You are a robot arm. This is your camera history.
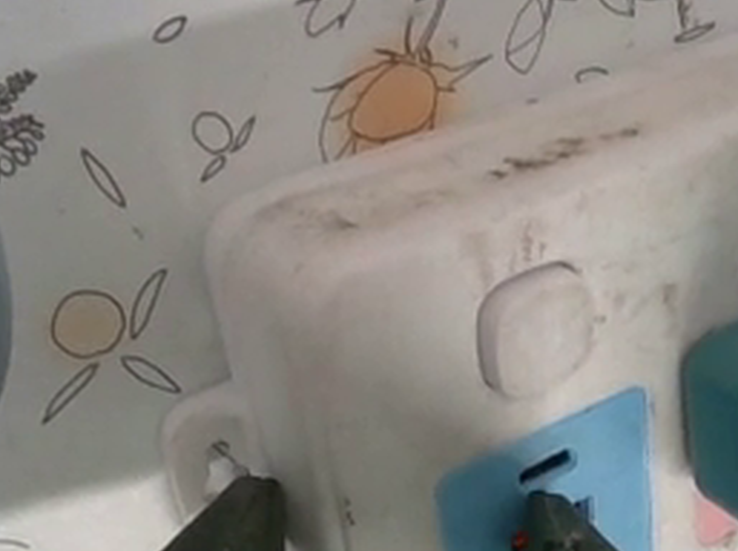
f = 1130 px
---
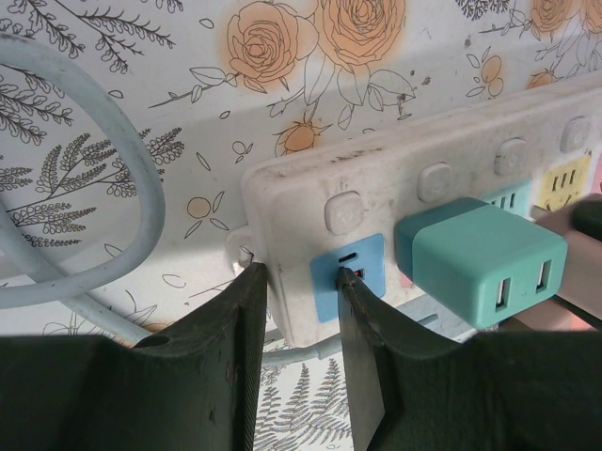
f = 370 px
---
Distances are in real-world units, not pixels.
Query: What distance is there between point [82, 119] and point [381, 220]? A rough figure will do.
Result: 4 inches
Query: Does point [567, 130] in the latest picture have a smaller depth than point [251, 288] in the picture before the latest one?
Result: No
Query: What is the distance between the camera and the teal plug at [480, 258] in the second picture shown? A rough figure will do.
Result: 5 inches
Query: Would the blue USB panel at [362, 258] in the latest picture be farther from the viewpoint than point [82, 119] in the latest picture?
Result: Yes
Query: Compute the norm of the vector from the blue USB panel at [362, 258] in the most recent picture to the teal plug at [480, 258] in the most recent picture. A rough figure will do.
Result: 2 inches
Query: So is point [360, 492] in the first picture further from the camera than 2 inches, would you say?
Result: Yes
